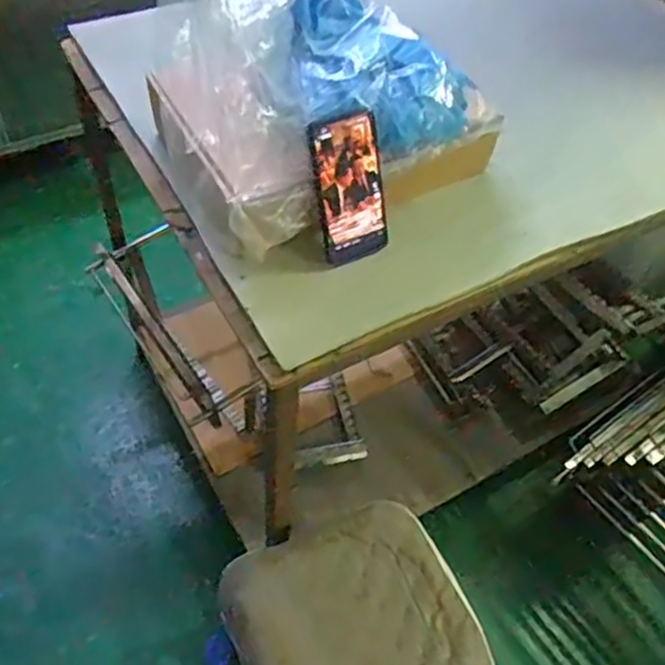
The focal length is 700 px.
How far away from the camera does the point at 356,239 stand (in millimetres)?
794

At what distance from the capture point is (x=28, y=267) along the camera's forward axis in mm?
1499

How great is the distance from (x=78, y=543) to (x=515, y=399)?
37.39 inches

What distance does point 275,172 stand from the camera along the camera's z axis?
730 millimetres

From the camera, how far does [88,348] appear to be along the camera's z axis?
1520 mm

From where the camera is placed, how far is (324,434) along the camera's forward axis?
145.0 centimetres

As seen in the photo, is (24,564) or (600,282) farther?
(600,282)

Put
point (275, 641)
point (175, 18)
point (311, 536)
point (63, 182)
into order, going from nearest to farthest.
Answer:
point (175, 18)
point (275, 641)
point (311, 536)
point (63, 182)

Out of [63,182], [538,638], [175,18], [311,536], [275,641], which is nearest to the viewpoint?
[175,18]

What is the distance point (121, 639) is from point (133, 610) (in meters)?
0.053

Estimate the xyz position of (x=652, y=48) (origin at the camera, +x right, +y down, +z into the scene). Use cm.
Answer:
(59.9, -53.2, 131.1)

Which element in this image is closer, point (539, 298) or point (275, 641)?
point (275, 641)

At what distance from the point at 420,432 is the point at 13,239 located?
3.142 feet

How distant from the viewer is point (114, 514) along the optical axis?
1404 mm

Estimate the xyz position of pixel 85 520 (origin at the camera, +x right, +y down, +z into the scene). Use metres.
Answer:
(-0.494, 0.376, 1.401)

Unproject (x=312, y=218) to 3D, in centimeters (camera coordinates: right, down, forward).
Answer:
(-2.1, -12.4, 76.1)

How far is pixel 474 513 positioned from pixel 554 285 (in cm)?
52.1

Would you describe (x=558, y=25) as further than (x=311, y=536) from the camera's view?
Yes

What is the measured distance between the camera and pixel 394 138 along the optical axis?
763mm

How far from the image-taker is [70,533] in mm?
1390

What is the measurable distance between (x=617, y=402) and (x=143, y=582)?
3.387 feet

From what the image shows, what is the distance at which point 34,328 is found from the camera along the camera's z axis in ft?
4.971

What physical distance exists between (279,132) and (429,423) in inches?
36.57
